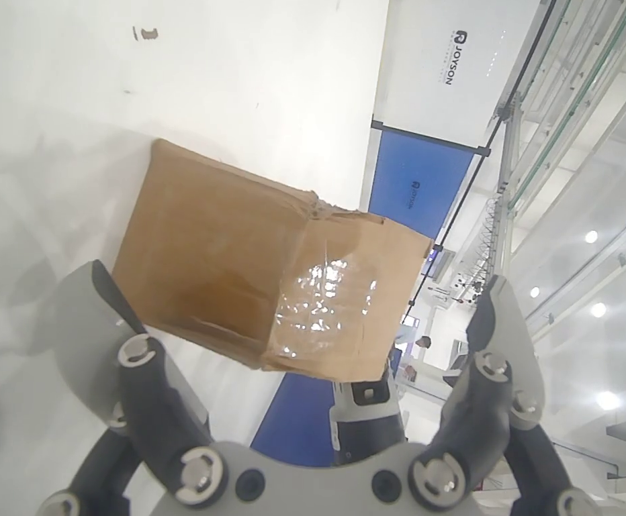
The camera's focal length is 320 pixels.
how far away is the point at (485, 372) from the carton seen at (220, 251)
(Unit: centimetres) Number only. 9.8
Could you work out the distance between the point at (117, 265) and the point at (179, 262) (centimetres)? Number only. 3.1
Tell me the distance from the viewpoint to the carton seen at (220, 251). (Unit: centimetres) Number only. 12.6
